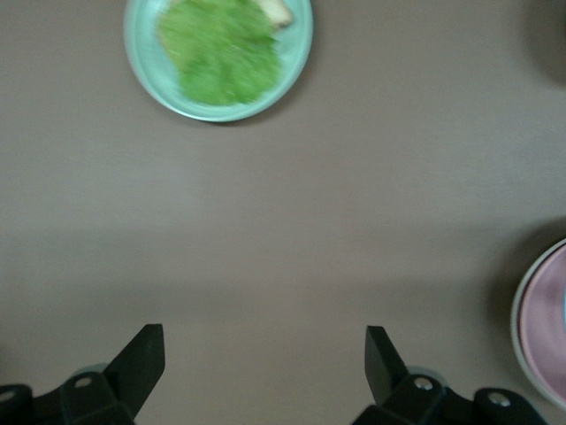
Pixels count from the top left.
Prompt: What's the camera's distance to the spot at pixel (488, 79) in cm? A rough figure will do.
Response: Roughly 36 cm.

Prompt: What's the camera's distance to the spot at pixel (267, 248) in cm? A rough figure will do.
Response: Roughly 39 cm.

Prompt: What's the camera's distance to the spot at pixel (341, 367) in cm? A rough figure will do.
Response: Roughly 39 cm.

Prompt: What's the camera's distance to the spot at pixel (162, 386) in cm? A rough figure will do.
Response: Roughly 41 cm.

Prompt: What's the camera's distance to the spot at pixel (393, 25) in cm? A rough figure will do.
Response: Roughly 37 cm.

